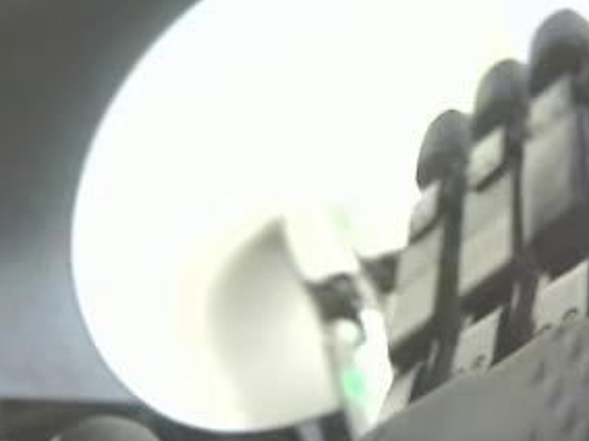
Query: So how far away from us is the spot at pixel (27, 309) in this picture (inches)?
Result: 15.8 in
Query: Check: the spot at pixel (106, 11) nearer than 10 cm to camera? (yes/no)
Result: no
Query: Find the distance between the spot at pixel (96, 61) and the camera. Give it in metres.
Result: 0.232 m
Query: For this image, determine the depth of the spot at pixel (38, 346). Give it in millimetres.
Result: 459 mm
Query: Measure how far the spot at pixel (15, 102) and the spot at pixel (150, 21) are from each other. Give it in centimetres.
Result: 5.0 cm
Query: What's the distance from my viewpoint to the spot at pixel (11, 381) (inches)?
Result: 19.8 in
